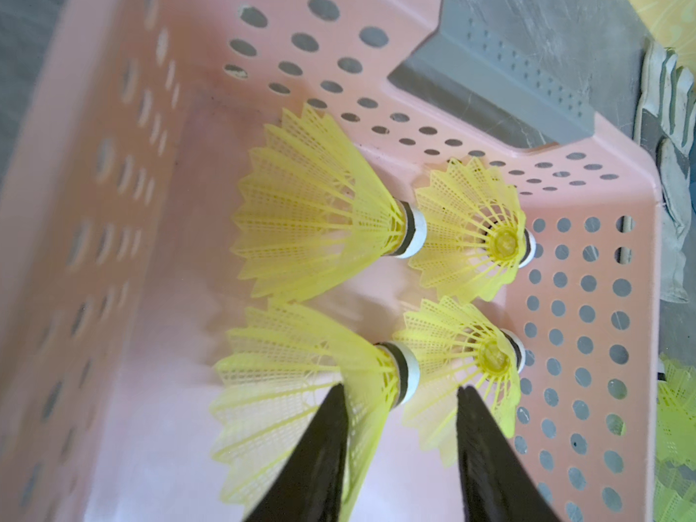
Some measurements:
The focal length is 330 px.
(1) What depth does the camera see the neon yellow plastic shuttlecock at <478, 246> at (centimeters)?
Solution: Approximately 17.2 cm
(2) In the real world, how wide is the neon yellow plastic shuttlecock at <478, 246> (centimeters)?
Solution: Approximately 6.4 cm
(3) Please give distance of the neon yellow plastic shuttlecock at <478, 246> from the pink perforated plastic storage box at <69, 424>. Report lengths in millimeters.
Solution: Approximately 156 mm
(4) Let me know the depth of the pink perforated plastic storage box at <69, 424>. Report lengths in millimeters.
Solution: Approximately 77 mm
